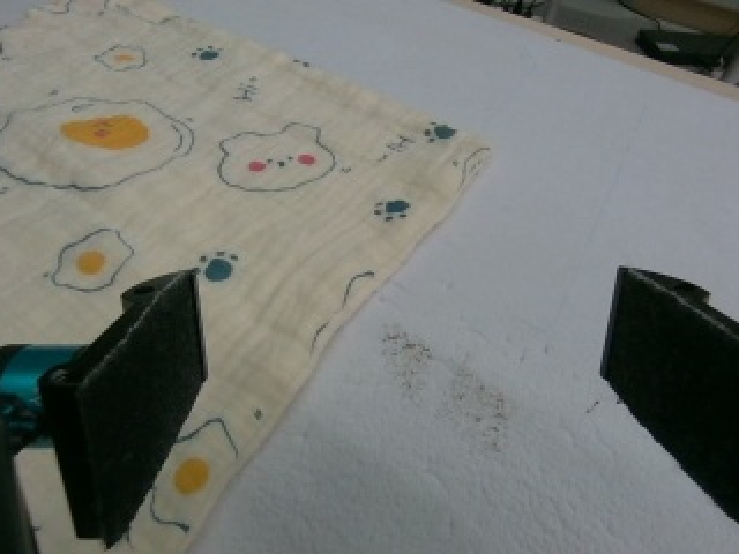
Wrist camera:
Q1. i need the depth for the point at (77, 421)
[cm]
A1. 6.2 centimeters.

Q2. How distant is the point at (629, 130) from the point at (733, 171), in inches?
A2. 2.2 inches.

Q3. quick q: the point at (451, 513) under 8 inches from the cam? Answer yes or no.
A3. Yes.

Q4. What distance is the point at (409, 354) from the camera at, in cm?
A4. 17.4 centimeters.

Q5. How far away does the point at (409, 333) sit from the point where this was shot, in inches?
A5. 7.1 inches.

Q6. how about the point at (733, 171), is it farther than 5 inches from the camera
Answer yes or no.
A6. Yes.

